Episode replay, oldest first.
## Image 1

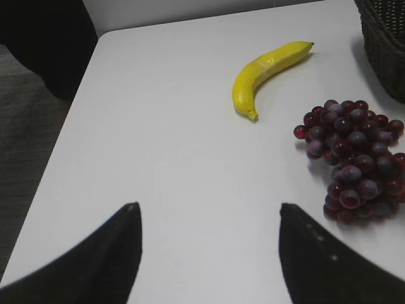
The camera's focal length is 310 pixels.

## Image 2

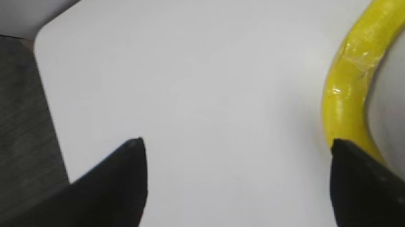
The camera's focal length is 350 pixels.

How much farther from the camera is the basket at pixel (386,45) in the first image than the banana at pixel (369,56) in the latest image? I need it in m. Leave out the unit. 0.113
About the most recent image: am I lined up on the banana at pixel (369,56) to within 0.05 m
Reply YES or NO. NO.
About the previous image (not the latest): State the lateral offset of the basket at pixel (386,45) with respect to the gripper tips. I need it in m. 0.210 right
